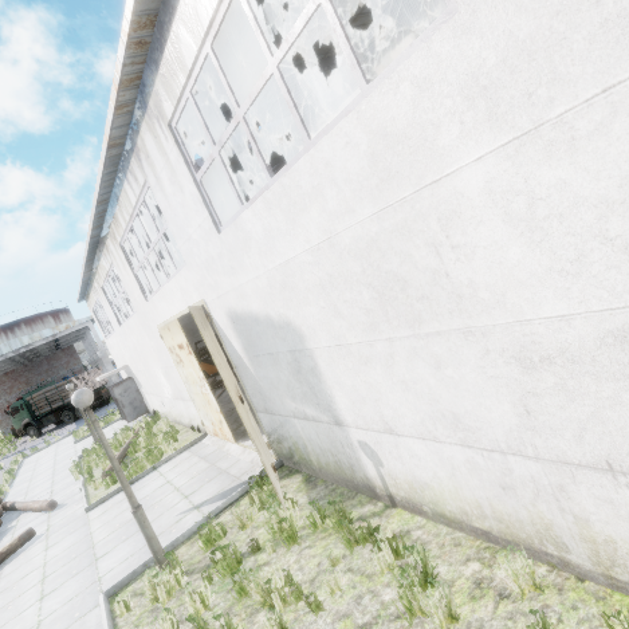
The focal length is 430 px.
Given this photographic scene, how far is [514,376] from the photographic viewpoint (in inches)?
147

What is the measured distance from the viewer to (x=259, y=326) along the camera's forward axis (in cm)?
783

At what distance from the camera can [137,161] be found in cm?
942

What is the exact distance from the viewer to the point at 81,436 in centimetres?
2839

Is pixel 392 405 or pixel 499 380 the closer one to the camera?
pixel 499 380

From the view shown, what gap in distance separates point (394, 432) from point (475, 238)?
10.4 ft

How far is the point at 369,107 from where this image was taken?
145 inches

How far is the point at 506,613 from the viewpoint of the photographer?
4.25 m

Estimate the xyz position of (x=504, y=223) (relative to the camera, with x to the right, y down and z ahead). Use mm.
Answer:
(1463, -703, 3142)

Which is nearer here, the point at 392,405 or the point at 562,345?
the point at 562,345

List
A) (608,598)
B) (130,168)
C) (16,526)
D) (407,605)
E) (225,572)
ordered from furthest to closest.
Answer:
(16,526) > (130,168) > (225,572) > (407,605) > (608,598)

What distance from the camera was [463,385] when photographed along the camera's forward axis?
169 inches

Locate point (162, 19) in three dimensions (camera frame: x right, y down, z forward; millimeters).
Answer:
(-2181, -4261, 5928)

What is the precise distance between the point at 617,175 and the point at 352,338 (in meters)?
3.61

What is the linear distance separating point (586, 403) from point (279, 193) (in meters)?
4.05

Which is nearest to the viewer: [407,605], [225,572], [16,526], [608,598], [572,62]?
[572,62]

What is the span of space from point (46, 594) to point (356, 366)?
8.43 metres

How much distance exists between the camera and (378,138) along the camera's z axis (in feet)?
12.3

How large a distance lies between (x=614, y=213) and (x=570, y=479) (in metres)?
2.41

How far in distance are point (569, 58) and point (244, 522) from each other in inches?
322

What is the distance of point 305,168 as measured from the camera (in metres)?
4.81

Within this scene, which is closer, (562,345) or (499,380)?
(562,345)

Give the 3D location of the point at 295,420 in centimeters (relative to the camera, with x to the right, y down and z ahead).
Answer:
(-32, 194, 832)
